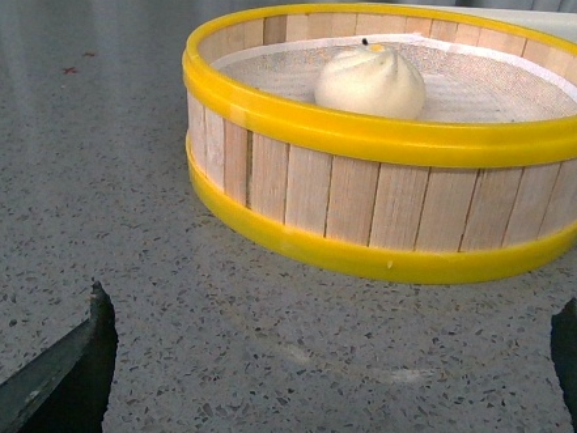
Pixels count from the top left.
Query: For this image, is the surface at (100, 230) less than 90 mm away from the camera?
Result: No
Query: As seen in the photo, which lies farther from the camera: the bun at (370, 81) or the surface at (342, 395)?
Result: The bun at (370, 81)
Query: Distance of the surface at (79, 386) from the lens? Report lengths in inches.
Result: Around 3.2 in
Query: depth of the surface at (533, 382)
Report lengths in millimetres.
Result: Around 172 mm
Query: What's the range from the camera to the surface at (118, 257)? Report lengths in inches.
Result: Around 8.6 in
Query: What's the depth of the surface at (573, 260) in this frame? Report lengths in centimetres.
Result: Around 23.2 cm
